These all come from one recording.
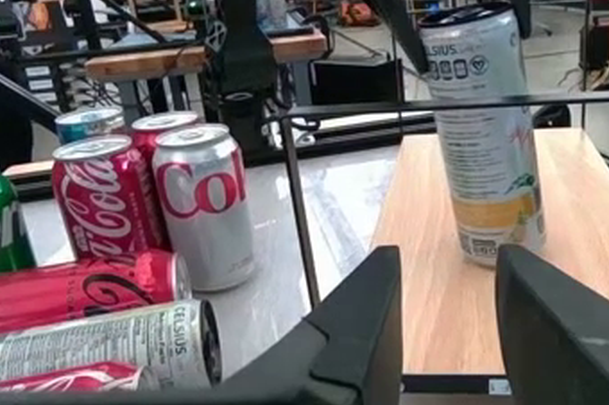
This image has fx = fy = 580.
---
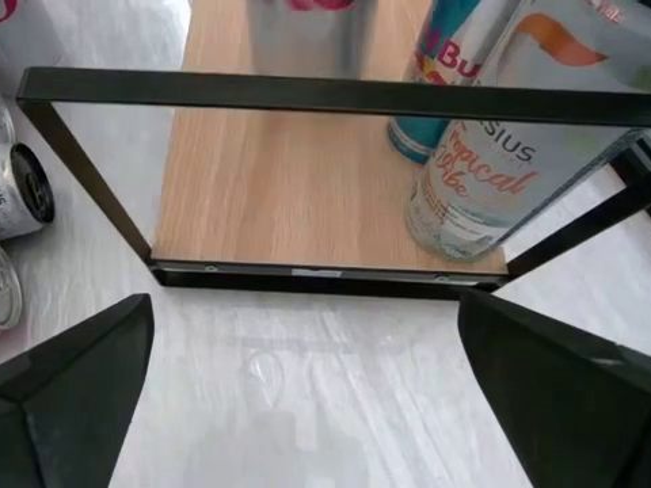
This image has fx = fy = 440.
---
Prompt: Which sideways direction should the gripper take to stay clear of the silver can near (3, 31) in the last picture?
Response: Right

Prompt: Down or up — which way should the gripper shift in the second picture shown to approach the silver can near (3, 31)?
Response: Up

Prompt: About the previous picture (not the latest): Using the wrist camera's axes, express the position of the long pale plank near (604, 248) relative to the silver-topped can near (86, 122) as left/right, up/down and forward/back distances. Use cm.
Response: 37.4 cm to the right, 8.9 cm down, 8.4 cm back

